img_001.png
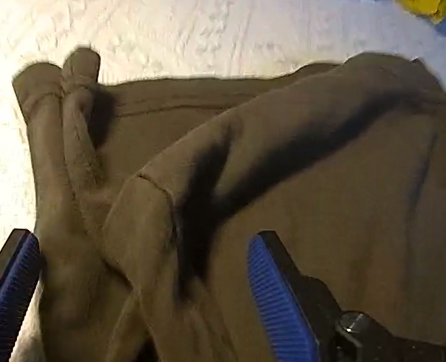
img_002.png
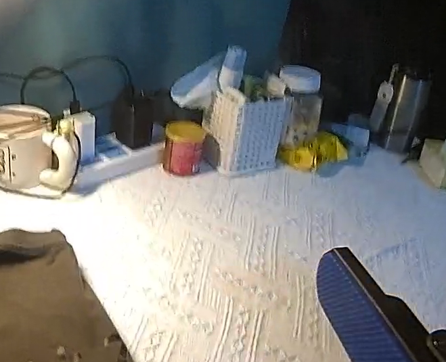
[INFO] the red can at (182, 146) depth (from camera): 22.3 inches.
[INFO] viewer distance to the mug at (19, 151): 18.2 inches.
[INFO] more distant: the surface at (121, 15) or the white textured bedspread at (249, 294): The surface at (121, 15).
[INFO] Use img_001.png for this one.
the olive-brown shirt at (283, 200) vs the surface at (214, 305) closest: The surface at (214, 305).
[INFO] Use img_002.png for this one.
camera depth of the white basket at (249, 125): 22.6 inches.
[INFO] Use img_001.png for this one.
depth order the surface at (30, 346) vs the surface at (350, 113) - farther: The surface at (350, 113).
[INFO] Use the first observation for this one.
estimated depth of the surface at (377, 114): 7.7 inches.
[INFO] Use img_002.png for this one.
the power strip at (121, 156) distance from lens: 22.0 inches.
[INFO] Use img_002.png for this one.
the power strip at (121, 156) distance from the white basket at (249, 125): 7.2 inches.
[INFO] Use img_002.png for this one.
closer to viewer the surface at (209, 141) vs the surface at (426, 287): The surface at (426, 287).
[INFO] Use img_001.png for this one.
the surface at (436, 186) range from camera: 8.0 inches.
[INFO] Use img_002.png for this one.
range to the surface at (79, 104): 20.5 inches.
